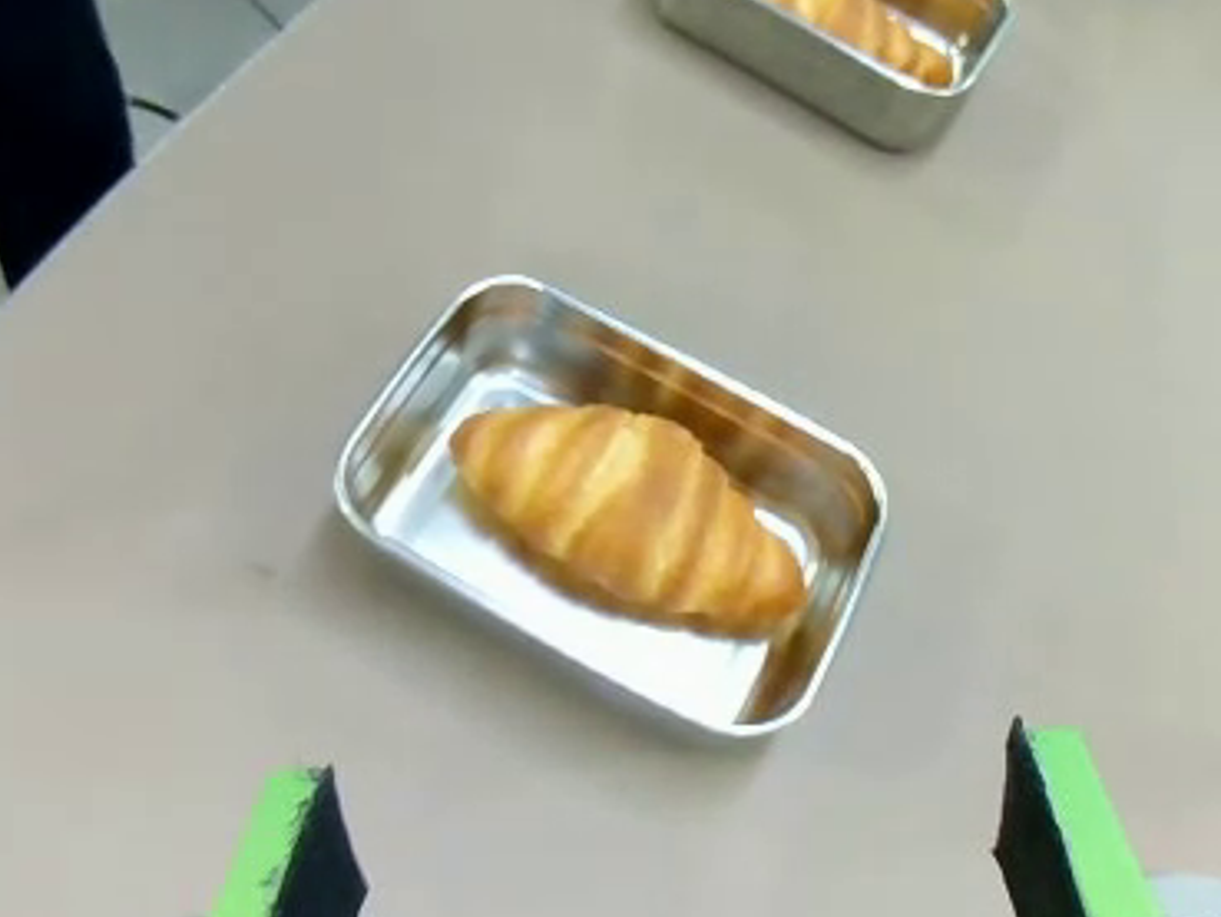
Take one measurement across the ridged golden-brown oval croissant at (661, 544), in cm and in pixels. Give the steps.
True size ≈ 12.6 cm
Opposite edges: (517, 409), (756, 633)
Apparent size = √((756 − 517)² + (633 − 409)²) = 328 px
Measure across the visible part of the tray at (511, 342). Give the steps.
True size ≈ 19.3 cm
Opposite edges: (387, 388), (845, 627)
Apparent size = √((845 − 387)² + (627 − 388)²) = 517 px
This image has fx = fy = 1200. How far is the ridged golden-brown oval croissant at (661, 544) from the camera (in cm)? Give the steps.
Distance from the camera = focal length × true size / apparent size = 1200 × 12.6 / 328 = 46.1 cm
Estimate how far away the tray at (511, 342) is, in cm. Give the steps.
Distance from the camera = focal length × true size / apparent size = 1200 × 19.3 / 517 = 44.8 cm
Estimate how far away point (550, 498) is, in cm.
44.0
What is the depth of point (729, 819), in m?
0.431
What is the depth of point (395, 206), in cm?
53.6
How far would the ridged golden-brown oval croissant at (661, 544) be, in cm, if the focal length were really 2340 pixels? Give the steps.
Distance from the camera = focal length × true size / apparent size = 2340 × 12.6 / 328 = 89.9 cm
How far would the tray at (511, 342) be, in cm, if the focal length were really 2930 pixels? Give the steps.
Distance from the camera = focal length × true size / apparent size = 2930 × 19.3 / 517 = 109.4 cm
